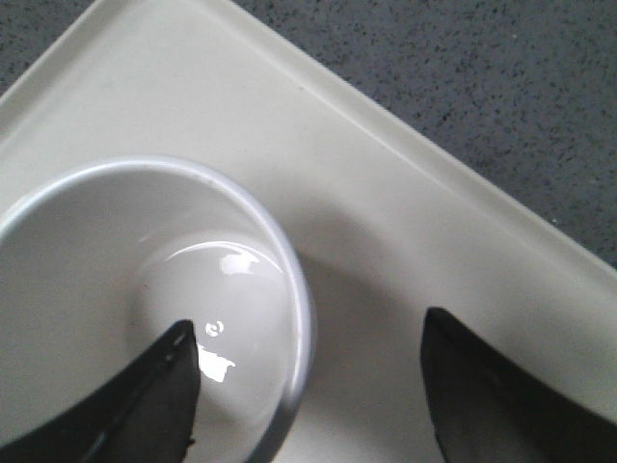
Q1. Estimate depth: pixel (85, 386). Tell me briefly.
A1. Somewhere near 17.9 centimeters.

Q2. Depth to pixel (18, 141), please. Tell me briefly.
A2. The camera is 23.1 centimeters from pixel (18, 141).

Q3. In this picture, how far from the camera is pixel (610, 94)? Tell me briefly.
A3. 21.6 centimeters from the camera.

